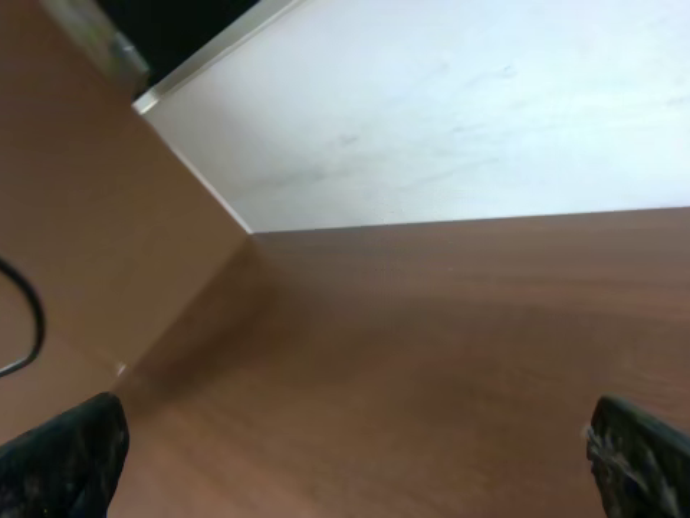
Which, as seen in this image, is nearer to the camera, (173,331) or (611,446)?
(611,446)

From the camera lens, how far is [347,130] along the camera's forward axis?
69.1 cm

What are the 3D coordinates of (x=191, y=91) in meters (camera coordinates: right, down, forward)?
(-0.278, -0.304, 0.852)

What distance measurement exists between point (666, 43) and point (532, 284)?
0.259m

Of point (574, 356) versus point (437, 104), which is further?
point (437, 104)

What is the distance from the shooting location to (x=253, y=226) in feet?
3.713

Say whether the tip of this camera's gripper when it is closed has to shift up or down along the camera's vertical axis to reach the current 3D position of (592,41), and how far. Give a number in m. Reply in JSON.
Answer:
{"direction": "up", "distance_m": 0.231}

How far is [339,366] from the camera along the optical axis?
2.006ft

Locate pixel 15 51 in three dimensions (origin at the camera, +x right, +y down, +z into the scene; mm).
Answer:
(-618, -390, 882)

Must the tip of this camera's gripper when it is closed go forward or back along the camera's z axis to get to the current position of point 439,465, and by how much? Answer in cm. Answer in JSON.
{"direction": "forward", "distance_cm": 33.3}

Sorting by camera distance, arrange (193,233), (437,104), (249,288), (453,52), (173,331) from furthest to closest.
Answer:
(193,233), (173,331), (249,288), (437,104), (453,52)

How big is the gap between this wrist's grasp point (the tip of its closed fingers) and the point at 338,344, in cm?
55.8

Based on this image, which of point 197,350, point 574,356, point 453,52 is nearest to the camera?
point 574,356

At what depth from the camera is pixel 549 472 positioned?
369 mm

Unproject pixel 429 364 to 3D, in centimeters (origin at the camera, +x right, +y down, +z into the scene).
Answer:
(9.5, 11.9, 52.6)

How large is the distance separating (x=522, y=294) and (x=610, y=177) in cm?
15.9

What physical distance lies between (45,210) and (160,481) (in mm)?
571

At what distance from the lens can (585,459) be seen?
36.0 centimetres

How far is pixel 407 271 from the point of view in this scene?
67.9 cm

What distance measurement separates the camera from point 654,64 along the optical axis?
0.398 m

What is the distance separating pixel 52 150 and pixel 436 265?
776 millimetres

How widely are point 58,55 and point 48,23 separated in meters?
0.061

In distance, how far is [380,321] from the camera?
2.071 ft

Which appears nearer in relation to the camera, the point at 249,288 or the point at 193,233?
the point at 249,288

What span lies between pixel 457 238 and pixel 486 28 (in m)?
0.288

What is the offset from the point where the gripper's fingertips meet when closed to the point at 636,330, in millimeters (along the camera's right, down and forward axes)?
(261, 30, 318)

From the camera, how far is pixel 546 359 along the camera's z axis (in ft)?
1.457
